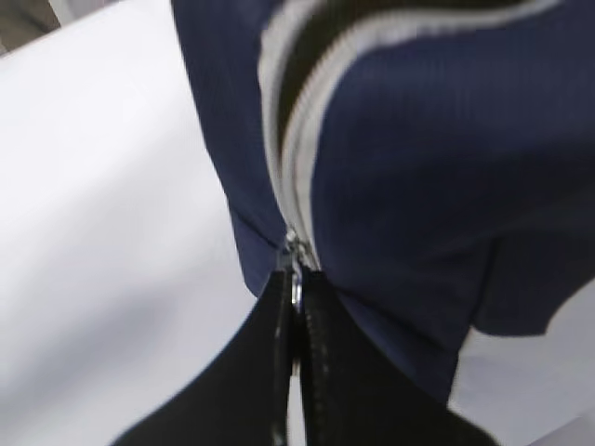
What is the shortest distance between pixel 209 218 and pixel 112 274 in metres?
0.074

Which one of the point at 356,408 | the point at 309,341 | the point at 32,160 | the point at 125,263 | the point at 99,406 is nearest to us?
the point at 356,408

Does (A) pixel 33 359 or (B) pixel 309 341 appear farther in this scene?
(A) pixel 33 359

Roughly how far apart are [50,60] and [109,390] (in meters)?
0.406

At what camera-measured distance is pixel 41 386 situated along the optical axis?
26.5cm

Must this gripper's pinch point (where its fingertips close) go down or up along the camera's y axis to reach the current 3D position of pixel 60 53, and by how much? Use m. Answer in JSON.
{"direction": "up", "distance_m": 0.198}

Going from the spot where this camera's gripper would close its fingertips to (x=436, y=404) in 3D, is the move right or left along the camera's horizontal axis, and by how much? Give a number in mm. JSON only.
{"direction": "right", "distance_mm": 21}

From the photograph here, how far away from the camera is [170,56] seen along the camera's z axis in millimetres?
483

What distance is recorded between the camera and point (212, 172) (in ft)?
1.181

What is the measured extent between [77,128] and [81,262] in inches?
6.30

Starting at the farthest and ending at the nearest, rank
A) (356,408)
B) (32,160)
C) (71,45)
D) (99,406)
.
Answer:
(71,45) → (32,160) → (99,406) → (356,408)

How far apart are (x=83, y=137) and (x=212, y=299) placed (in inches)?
8.85

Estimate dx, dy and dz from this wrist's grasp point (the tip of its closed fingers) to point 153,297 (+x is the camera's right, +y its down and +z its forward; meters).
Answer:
(-0.092, 0.033, 0.171)

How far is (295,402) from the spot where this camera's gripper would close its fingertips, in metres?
0.142

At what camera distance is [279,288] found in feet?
0.342

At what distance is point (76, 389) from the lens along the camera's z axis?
26.0 cm

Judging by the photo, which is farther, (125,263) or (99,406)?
(125,263)

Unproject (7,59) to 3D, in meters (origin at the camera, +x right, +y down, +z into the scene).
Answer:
(-0.337, -0.169, 0.530)

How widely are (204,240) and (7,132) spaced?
25.7 centimetres

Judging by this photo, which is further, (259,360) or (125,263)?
(125,263)

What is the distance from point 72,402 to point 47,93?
336 millimetres

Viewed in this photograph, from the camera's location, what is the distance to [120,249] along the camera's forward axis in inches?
12.70

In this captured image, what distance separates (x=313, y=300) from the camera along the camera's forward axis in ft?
0.323

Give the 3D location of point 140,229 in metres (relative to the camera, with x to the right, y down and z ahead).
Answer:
(-0.115, 0.017, 0.332)

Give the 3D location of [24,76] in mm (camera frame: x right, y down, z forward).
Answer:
(-298, -140, 499)

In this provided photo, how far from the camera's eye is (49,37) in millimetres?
550

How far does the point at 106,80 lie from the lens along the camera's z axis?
1.542 feet
